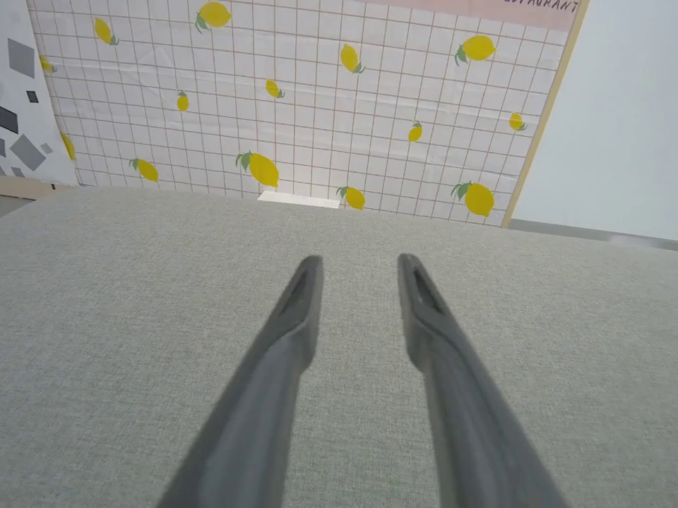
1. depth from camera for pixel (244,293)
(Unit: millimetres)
278
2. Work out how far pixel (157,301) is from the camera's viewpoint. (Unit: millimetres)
266
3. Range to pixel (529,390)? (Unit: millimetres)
220
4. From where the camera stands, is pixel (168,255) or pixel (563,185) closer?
pixel (168,255)
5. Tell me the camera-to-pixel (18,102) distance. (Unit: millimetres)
842
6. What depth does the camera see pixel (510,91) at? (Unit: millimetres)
716
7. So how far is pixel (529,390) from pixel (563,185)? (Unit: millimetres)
968
